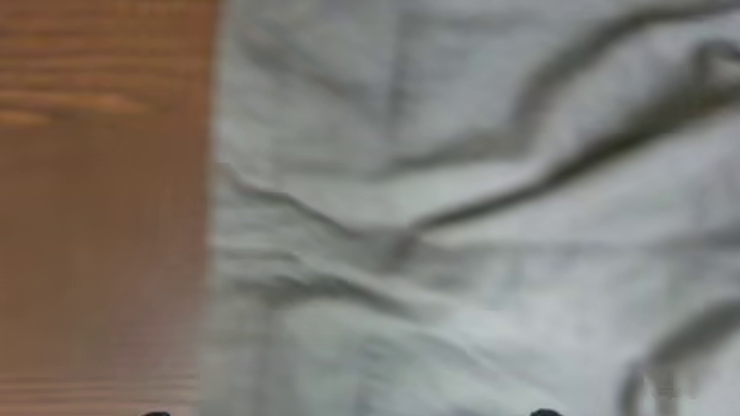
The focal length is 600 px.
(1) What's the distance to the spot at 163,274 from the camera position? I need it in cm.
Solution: 35.5 centimetres
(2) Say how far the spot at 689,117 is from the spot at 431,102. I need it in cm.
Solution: 17.2 centimetres
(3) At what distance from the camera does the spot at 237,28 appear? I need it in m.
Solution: 0.359 metres
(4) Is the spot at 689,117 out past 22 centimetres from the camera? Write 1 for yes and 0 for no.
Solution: 1
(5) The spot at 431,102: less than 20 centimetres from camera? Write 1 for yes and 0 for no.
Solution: 0
